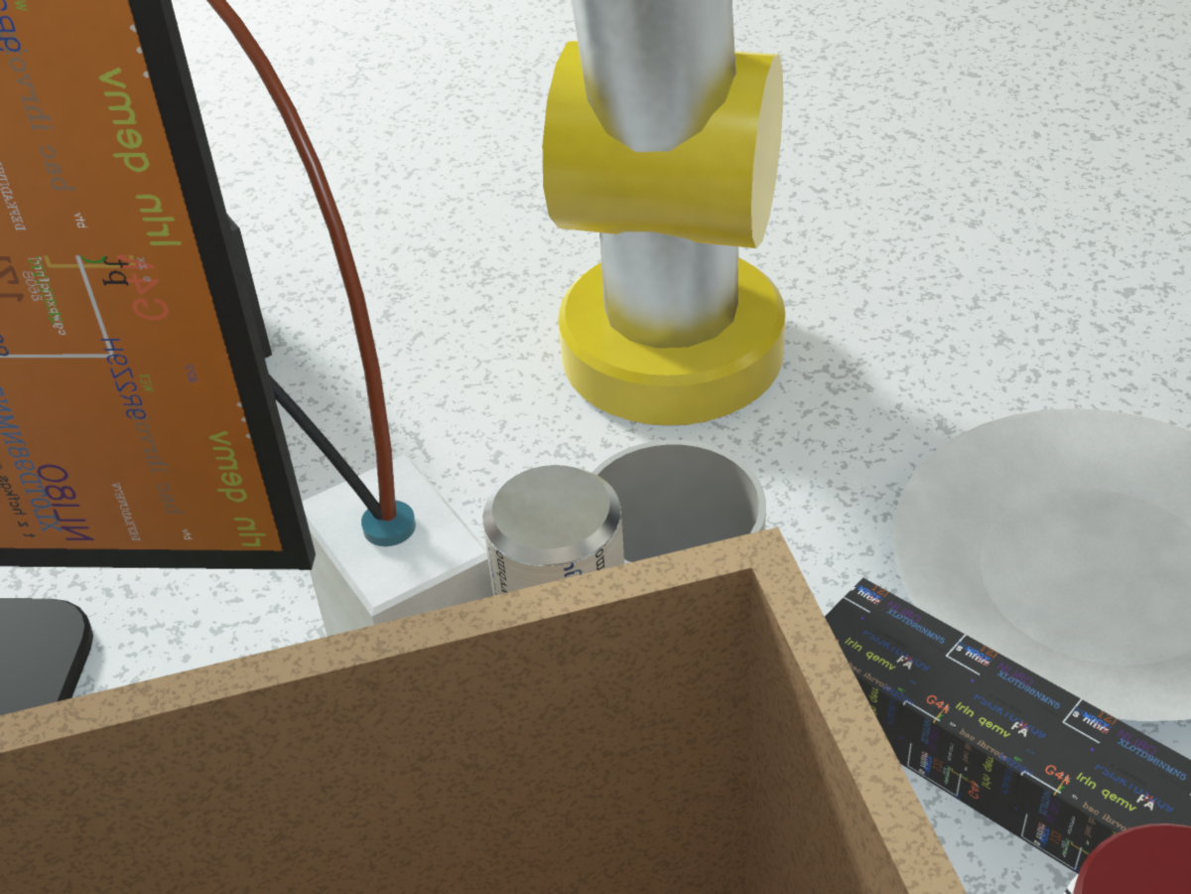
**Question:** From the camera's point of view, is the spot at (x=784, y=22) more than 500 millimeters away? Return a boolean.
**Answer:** True

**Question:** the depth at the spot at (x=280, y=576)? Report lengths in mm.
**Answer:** Roughly 751 millimeters.

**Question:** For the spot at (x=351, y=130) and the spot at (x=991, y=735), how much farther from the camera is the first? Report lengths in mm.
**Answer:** Roughly 440 millimeters.

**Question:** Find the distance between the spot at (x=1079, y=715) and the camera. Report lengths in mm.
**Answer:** Roughly 616 millimeters.

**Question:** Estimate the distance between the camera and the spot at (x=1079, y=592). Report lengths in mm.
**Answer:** Roughly 710 millimeters.

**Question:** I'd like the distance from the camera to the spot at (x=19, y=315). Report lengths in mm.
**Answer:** Roughly 501 millimeters.

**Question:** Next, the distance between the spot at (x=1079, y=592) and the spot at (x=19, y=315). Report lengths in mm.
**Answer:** Roughly 473 millimeters.

